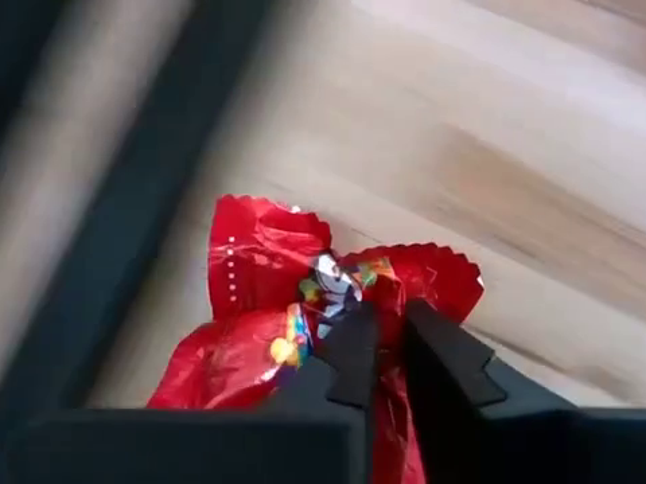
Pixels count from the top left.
Point to a red candy packet, then give the depth in cm. (Use "absent" if it's out of view.)
<257, 276>, 9.7 centimetres
Range to the surface at <229, 131>?
12.0 centimetres
Estimate how far the surface at <281, 129> lies from the surface at <540, 105> in the physical scene.
6.7 centimetres
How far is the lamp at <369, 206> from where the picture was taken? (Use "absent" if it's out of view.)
absent
